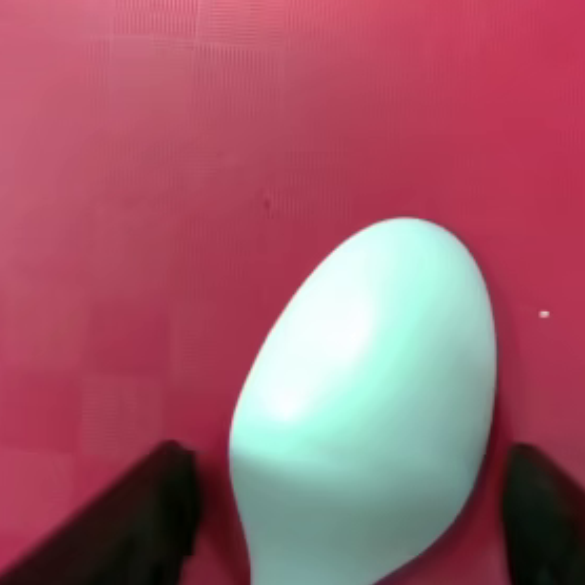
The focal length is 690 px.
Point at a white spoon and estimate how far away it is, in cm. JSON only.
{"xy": [362, 407], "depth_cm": 9.0}
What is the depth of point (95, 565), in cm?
6.1
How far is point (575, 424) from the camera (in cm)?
9.8
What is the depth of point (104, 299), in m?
0.100
